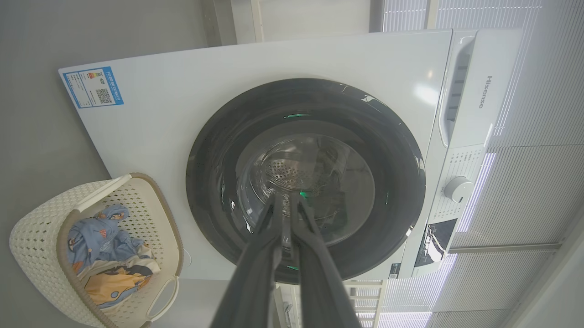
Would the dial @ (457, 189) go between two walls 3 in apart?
Yes.

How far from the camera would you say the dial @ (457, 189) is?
16.9 in.

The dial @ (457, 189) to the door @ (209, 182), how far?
19.0 in.

